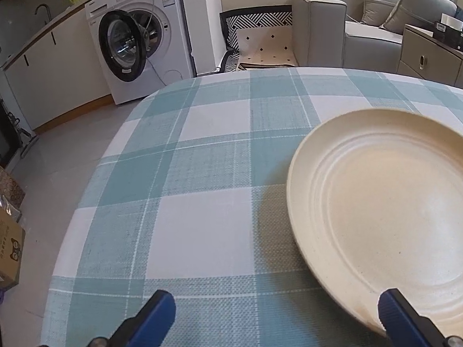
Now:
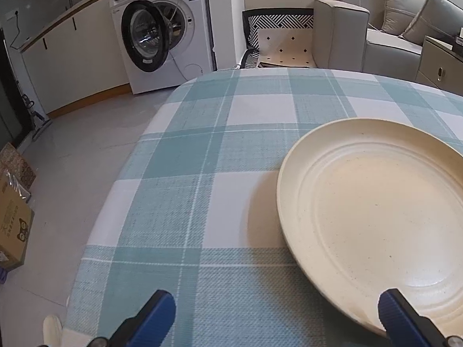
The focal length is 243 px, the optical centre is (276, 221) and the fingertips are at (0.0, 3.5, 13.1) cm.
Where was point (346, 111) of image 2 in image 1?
[306, 112]
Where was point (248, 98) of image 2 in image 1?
[204, 108]
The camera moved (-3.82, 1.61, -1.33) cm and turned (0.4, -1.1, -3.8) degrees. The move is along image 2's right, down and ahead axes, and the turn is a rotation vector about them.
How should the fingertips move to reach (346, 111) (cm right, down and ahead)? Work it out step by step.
Match in image 1: (306, 112)
Lens distortion: too large to triangulate
Depth by eye ~ 26.3 cm
Right of the camera ~ 8.4 cm
Down from the camera ~ -13.2 cm
Offset = (right, down, depth) - fingertips = (8.4, -13.2, 26.3) - (0.0, 3.5, 13.1) = (8.4, -16.7, 13.2) cm
Between the fingers? no
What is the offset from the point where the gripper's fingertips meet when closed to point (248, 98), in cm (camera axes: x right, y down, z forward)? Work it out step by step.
Match in image 1: (204, 108)
Lens distortion: too large to triangulate
Depth by eye ~ 28.2 cm
Right of the camera ~ -3.7 cm
Down from the camera ~ -15.8 cm
Offset = (right, down, depth) - fingertips = (-3.7, -15.8, 28.2) - (0.0, 3.5, 13.1) = (-3.7, -19.3, 15.1) cm
Between the fingers? no
